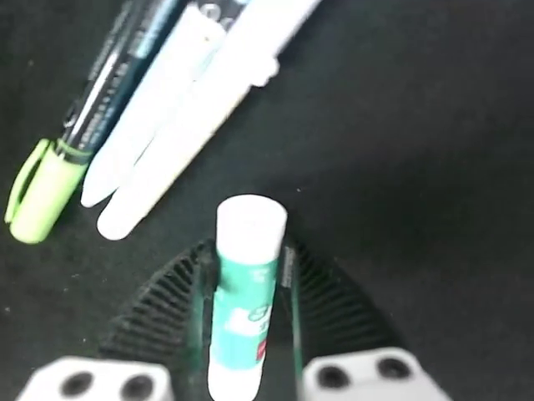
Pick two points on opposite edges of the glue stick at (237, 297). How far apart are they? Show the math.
Actual size ≈ 2.0 cm
Endpoints: (213, 296), (273, 299)
Size in pixels = √((273 − 213)² + (299 − 296)²) = 60 px
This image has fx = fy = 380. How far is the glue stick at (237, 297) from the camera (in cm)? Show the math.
Depth = focal length × actual size / size in pixels = 380 × 2.0 / 60 = 12.7 cm
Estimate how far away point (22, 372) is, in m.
0.191
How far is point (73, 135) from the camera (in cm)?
11.6
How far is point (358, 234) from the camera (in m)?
0.135
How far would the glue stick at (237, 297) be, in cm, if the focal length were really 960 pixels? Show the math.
Depth = focal length × actual size / size in pixels = 960 × 2.0 / 60 = 32.0 cm
